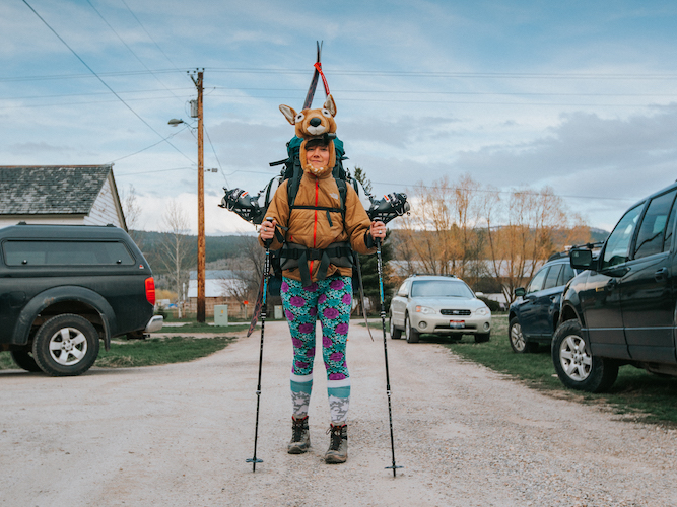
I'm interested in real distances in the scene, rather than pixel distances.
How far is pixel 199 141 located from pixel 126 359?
15.5 metres

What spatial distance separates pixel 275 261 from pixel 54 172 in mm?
23435

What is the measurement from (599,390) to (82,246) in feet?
23.9

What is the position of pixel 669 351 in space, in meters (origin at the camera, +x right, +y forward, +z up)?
(2.75, 5.27, -0.81)

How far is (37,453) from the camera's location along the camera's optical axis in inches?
172

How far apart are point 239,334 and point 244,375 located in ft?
39.1

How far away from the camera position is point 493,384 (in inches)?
321

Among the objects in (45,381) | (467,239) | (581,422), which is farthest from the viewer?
(467,239)

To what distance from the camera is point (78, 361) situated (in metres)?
8.90

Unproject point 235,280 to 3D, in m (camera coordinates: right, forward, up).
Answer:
(-12.55, 77.62, -3.29)

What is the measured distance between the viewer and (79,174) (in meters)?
25.0

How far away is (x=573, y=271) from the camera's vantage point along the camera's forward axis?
34.8 ft

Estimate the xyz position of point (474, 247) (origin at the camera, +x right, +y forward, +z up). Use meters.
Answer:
(11.45, 53.38, 0.47)

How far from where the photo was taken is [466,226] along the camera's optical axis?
5263 cm

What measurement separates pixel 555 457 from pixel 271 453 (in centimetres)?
194

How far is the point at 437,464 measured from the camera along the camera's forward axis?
412 cm

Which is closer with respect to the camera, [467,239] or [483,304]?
[483,304]

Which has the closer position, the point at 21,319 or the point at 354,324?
the point at 21,319

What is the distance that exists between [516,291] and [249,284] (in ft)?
208

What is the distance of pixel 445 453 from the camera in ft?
14.4

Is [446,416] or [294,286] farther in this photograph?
[446,416]

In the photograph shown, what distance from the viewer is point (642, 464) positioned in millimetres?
4041

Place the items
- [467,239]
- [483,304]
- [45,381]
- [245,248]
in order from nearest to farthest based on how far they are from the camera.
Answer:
[45,381]
[483,304]
[467,239]
[245,248]
